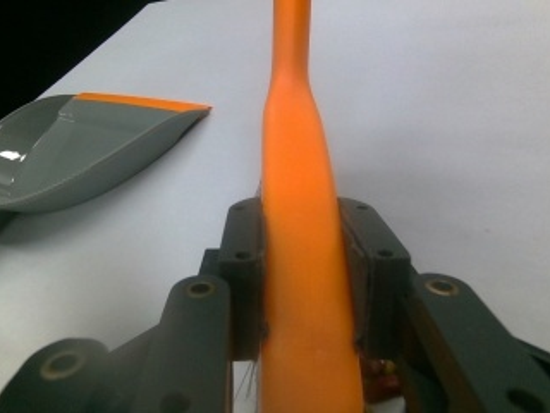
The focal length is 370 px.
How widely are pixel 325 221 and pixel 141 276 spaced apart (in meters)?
0.134

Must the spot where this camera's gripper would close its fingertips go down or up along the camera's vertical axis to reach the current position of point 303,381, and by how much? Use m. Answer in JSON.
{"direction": "down", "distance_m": 0.028}

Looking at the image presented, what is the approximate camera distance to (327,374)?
0.242ft

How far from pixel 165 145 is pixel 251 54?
0.121 m

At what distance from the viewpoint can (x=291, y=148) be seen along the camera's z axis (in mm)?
105

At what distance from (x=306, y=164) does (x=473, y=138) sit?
125mm

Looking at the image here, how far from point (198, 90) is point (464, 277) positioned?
24.5cm

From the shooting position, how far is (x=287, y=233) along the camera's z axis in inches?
3.55

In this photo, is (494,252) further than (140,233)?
No

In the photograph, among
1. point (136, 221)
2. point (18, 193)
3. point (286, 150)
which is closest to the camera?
point (286, 150)

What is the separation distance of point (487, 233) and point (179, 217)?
0.153 m

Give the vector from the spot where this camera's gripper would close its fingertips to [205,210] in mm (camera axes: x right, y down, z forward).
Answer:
(-45, -4, 97)

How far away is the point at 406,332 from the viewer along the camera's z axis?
7.2 centimetres

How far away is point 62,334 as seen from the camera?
0.602ft

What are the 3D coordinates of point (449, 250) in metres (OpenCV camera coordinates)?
(0.070, 0.018, 0.152)

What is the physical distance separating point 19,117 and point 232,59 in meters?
0.199

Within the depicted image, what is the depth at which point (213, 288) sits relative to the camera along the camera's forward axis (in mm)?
69

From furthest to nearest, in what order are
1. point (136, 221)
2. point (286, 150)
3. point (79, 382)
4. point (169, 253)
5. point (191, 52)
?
point (191, 52), point (136, 221), point (169, 253), point (286, 150), point (79, 382)

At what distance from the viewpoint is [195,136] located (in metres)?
0.262

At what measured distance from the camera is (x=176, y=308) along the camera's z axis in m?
0.064

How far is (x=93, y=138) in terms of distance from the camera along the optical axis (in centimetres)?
30.2

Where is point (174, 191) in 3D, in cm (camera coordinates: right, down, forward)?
(-6.2, -0.9, 23.0)

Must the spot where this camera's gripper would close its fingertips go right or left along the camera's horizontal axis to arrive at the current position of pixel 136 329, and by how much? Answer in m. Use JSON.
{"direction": "left", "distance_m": 0.070}

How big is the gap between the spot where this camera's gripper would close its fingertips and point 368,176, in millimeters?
91

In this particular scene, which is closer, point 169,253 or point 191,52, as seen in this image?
point 169,253

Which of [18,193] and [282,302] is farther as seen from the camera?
[18,193]

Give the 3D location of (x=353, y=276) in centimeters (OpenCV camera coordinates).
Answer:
(1.7, 1.5, 8.3)
